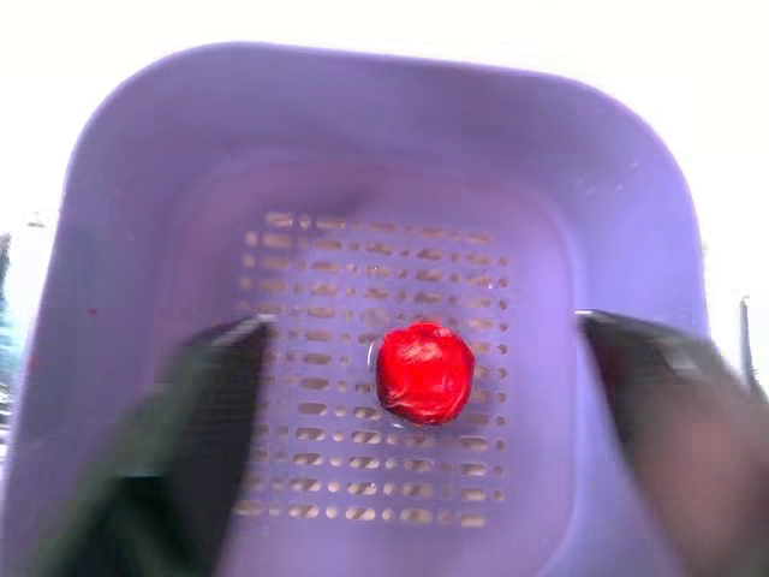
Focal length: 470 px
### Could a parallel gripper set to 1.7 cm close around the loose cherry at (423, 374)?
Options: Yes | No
No

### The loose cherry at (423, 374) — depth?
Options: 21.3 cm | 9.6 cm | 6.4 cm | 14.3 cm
14.3 cm

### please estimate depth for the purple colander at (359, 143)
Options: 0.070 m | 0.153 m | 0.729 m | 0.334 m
0.153 m

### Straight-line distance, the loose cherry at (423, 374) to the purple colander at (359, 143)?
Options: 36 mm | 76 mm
76 mm

